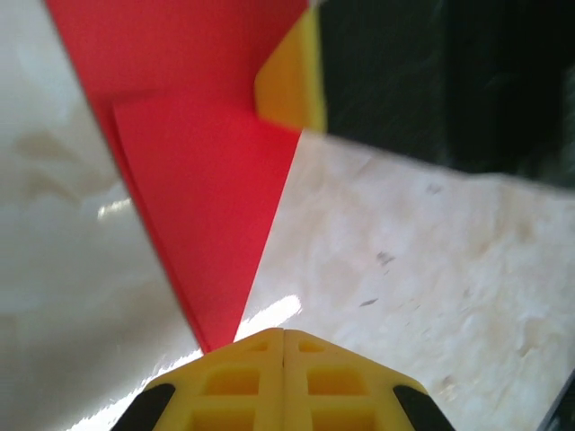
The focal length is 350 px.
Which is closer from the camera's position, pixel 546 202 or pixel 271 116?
pixel 271 116

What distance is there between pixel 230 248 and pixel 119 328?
0.04m

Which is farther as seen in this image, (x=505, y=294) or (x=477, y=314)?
(x=505, y=294)

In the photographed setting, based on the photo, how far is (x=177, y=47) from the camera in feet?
0.37

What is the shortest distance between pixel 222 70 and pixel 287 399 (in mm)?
106

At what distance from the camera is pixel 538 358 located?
10.80 inches

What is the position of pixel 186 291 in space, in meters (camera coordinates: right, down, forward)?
(-0.032, 0.024, 0.117)

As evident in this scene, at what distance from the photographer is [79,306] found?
0.10 meters

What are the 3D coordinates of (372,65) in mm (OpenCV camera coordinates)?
(22, -38, 87)

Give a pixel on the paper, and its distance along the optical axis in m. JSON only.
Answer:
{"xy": [207, 198], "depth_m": 0.121}

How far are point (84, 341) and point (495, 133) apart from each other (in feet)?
0.40

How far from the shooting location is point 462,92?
8.2cm

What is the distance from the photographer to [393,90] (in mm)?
87

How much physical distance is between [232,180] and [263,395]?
0.08 metres

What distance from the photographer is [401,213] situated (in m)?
0.18

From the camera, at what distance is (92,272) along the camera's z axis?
0.333ft

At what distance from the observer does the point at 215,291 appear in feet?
0.40
